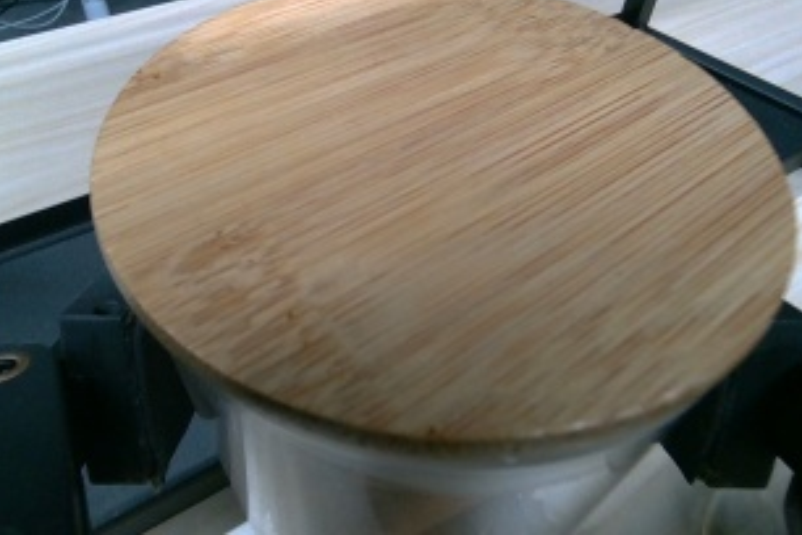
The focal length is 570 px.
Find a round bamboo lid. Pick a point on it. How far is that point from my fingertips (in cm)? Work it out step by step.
Where the fingertips would meet: at (404, 258), depth ≈ 11.4 cm
Round bamboo lid: at (444, 200), depth ≈ 4.7 cm
Forward = object depth − fingertip depth = 4.7 − 11.4 = -6.7 cm
Right of the fingertips ≈ -0.2 cm
Down from the fingertips ≈ -0.9 cm
Total distance = √(forward² + right² + down²) = √((-6.7)² + (-0.2)² + (-0.9)²) = 6.8 cm
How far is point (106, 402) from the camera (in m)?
0.07
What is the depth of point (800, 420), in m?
0.06
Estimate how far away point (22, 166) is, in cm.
23.1
